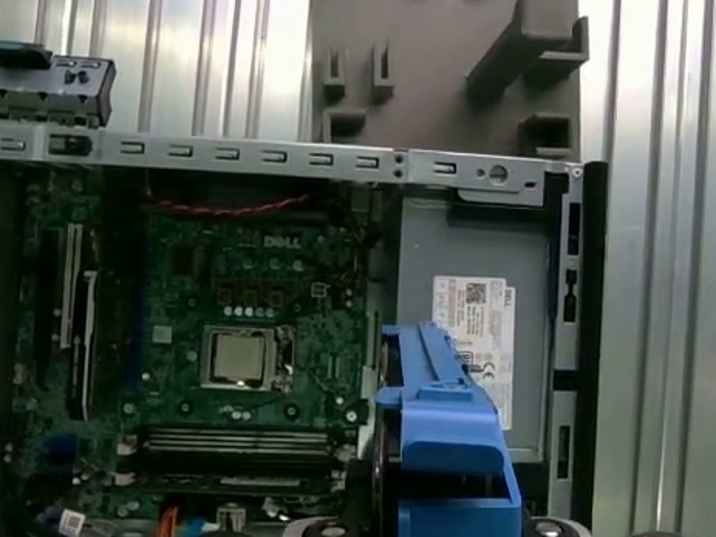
1. How far back from the lens is the surface at (569, 101)? Measure in inches. No need to be exact. Just the number.
18
2. From where the camera stands, is the surface at (658, 511) or the surface at (565, 299) closer?
surface at (565, 299)
3. Is the surface at (195, 121) nearer than 10 inches to the camera or not?
No.
4. How far off is the surface at (673, 369) from whoever took this picture? Measure in inches. No need to be exact. Just the number.
19
5. the depth at the surface at (138, 531)? Measure in inches. No need to be exact. Just the number.
17
6. What's the range from the camera to the surface at (98, 308)? Measure in inches. No need to be exact. Just the number.
15
7. How far is the surface at (195, 121) located from the surface at (565, 299)? Measure in inches. No need to be exact. Just the number.
12
